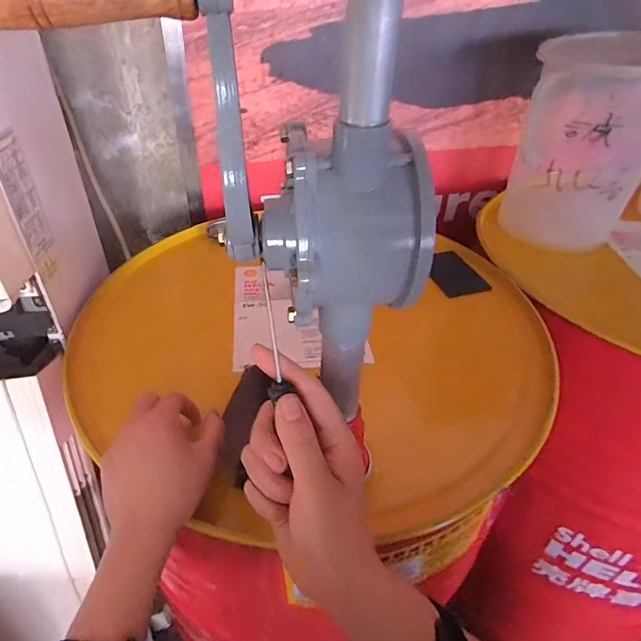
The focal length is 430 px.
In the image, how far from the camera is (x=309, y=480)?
0.26 meters

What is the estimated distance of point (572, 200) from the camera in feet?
2.20

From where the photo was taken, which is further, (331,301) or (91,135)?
(91,135)

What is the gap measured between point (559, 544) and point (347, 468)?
68.6 cm

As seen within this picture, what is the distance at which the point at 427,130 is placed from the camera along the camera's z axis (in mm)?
787

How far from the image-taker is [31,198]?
449 millimetres

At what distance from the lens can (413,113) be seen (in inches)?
29.92

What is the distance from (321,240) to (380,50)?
0.09 meters

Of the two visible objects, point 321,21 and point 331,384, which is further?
point 321,21

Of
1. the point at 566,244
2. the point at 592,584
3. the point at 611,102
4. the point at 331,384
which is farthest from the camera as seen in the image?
the point at 592,584

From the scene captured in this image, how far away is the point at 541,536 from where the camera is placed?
0.79 m

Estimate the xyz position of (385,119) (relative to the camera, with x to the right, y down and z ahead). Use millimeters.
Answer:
(30, -99, 211)

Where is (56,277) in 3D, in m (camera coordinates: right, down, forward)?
(-0.332, -0.054, 0.501)

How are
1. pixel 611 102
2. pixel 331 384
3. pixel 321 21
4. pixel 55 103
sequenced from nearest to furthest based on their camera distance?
pixel 331 384, pixel 55 103, pixel 611 102, pixel 321 21

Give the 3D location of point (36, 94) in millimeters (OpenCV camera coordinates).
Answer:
(-339, -267, 460)

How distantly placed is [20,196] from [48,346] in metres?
0.20

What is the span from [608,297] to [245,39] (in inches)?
25.66

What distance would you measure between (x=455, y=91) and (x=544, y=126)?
8.10 inches

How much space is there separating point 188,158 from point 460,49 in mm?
487

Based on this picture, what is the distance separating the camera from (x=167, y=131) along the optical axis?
0.75 metres

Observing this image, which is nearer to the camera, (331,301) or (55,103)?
(331,301)

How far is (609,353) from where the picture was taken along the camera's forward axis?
1.953 feet

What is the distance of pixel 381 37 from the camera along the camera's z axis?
18.8cm
